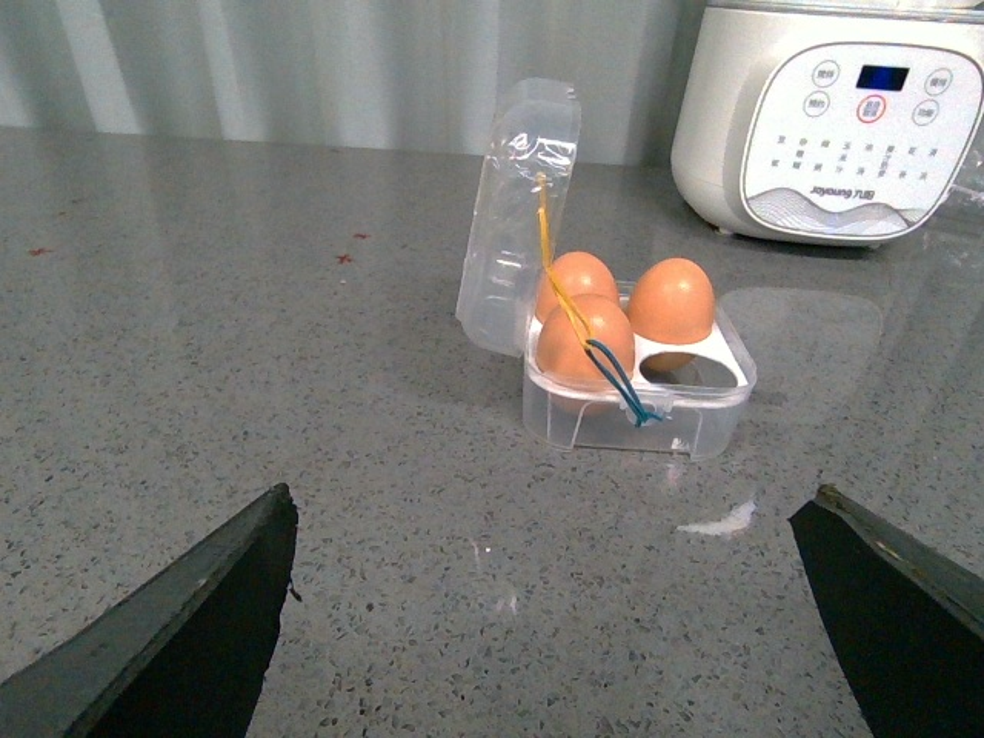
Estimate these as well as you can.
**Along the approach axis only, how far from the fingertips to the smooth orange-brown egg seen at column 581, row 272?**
Around 19.4 centimeters

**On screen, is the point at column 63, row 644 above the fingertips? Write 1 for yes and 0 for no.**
0

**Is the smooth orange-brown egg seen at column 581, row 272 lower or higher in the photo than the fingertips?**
Higher

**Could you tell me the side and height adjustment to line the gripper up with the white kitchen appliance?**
22.9 centimeters to the right and 1.7 centimeters up

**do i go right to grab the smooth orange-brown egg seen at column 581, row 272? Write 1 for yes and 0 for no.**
1

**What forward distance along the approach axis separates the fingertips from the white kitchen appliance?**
Around 38.0 centimeters

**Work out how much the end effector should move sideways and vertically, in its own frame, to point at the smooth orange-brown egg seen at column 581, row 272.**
3.4 centimeters to the right and 3.1 centimeters down

